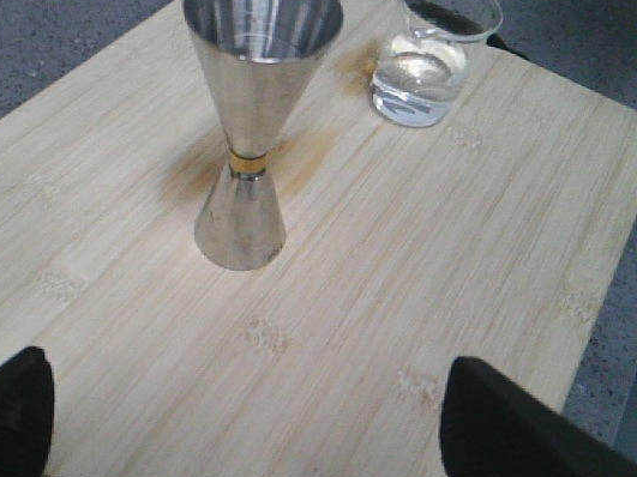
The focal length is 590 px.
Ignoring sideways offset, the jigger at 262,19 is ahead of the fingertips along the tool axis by 0.102 m.
